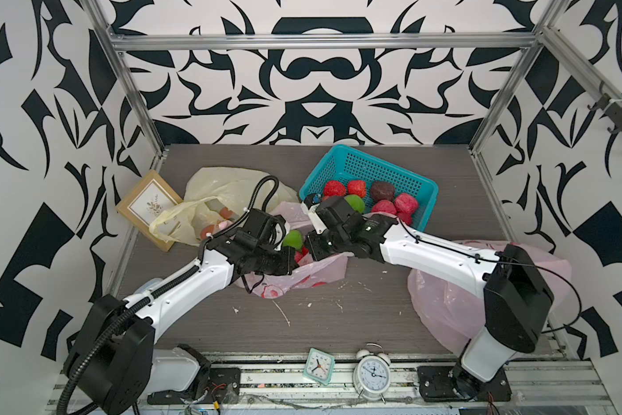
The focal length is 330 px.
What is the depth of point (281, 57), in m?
1.000
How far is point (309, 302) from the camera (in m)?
0.876
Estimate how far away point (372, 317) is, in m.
0.855
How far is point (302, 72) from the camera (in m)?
1.047
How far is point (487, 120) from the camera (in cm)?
116.5
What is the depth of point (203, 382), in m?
0.663
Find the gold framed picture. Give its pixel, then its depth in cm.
(152, 196), 93.0 cm
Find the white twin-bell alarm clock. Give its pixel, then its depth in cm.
(371, 373), 73.3 cm
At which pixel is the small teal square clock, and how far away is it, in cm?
(319, 364), 76.5 cm
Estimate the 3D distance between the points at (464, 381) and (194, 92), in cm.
105.0
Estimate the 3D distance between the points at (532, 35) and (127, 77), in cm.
117.9
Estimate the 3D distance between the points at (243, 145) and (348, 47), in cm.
50.9
